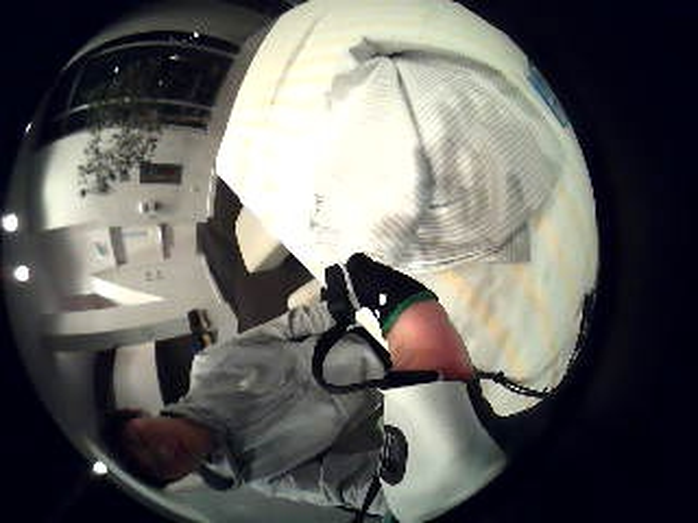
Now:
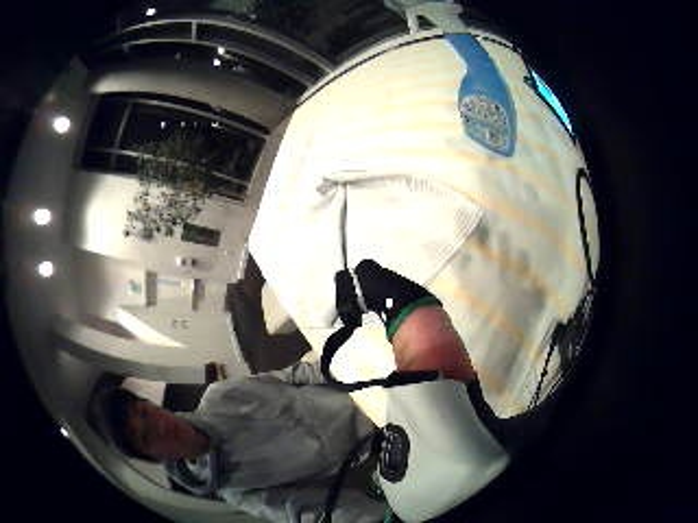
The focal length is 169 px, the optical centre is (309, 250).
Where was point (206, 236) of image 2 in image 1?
[166, 173]
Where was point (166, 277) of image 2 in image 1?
[131, 229]
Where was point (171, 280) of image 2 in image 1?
[136, 231]
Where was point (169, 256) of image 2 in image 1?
[129, 204]
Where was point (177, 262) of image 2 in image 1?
[140, 209]
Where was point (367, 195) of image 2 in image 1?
[436, 69]
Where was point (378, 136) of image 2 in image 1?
out of view
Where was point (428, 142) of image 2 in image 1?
out of view
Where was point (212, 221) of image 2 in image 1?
[172, 155]
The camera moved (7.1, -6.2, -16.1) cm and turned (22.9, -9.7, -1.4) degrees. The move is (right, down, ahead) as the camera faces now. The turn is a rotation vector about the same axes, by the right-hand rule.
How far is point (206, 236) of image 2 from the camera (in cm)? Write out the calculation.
Same point in image 1: (166, 173)
Lens distortion: too large to triangulate
Estimated depth ≈ 318.7 cm
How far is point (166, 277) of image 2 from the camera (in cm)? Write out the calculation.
Same point in image 1: (131, 229)
Lens distortion: too large to triangulate
Estimated depth ≈ 283.0 cm
